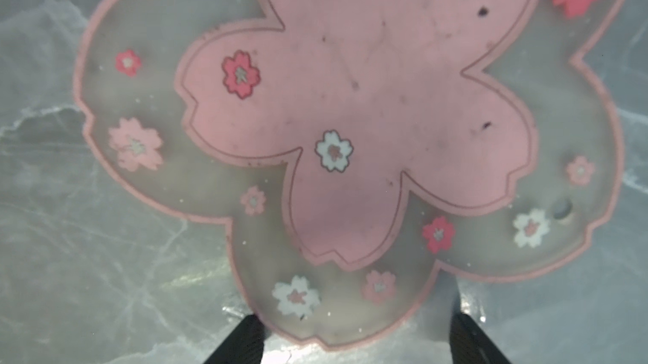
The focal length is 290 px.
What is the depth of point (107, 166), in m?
0.086
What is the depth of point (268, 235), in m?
0.090
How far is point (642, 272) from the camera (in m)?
0.092
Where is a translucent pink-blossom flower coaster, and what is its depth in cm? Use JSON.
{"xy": [338, 88], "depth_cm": 8.1}
